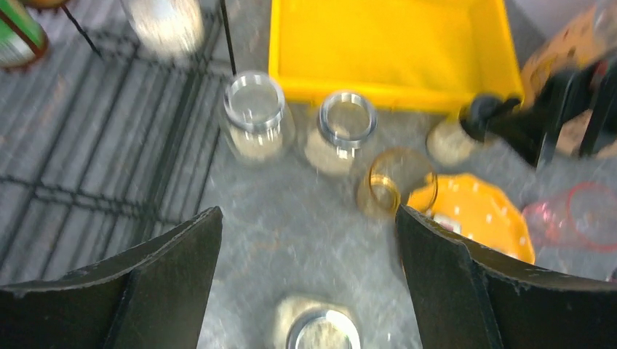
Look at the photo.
With the gripper as reference, the jar near <257, 126> sits to the left.
Looking down the gripper's axis, the fingertips are behind the jar near <257, 126> by 0.176 metres.
